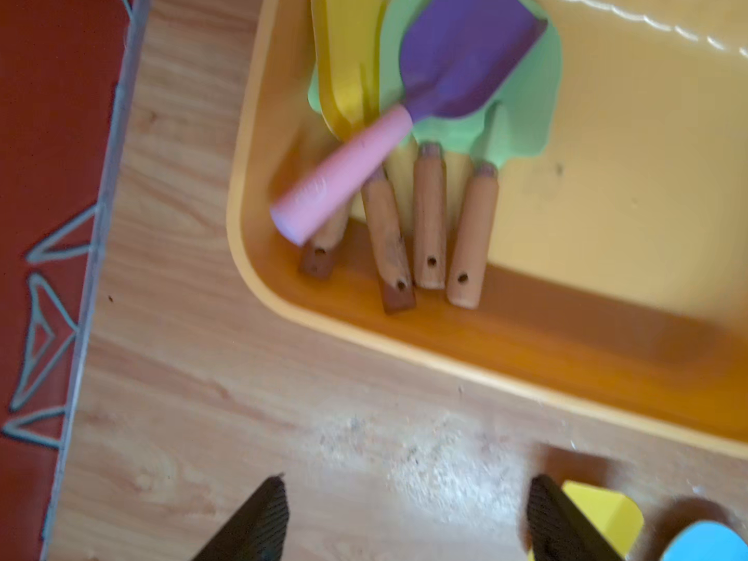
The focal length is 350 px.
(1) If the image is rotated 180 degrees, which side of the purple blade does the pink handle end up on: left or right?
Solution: Right
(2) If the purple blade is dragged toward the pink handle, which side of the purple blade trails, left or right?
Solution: Right
